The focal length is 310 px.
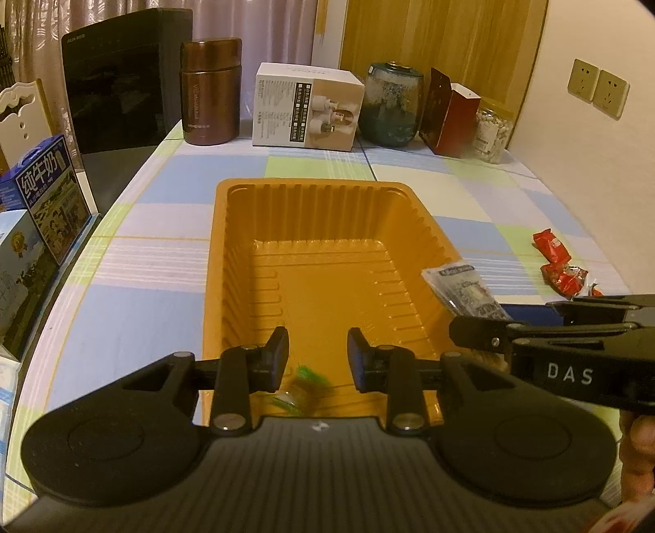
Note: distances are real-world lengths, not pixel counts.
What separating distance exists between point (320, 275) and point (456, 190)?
316 millimetres

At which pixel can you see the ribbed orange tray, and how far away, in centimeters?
(319, 213), 32.7 centimeters

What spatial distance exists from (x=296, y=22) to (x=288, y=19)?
3.6cm

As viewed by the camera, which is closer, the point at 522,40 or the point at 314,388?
the point at 314,388

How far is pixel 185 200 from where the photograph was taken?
37.5cm

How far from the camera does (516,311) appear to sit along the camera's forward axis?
0.168 metres

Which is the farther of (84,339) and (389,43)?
(389,43)

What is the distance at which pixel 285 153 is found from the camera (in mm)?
496

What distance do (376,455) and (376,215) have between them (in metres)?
0.311

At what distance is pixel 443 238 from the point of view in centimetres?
27.4

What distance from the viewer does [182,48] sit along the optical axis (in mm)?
384

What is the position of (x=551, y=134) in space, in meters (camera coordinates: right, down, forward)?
(0.562, -0.300, 0.532)

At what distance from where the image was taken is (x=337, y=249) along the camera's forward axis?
0.339 meters

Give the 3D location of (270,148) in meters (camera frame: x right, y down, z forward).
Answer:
(-0.083, -0.193, 0.505)

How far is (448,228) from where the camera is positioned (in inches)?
15.44

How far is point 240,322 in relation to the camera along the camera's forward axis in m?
0.223

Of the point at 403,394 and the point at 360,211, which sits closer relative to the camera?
the point at 403,394

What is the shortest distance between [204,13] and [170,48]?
73.5cm
